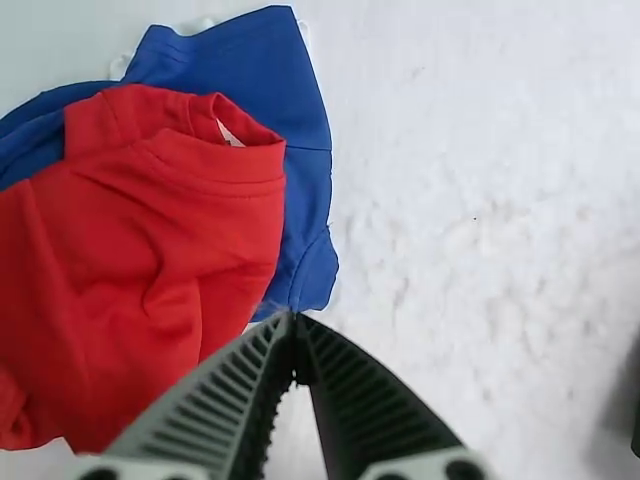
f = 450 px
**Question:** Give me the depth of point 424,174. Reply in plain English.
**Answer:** It's 292 mm away.

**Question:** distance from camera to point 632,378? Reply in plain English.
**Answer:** The camera is 274 mm from point 632,378.

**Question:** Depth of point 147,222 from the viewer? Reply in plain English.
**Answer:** Somewhere near 230 mm.

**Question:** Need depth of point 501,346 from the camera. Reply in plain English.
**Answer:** It's roughly 282 mm from the lens.

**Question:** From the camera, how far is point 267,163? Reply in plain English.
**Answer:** 241 mm, roughly.

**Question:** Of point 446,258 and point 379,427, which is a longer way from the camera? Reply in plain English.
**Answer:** Point 446,258, by depth.

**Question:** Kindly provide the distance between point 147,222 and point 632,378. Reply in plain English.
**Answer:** It comes to 296 mm.

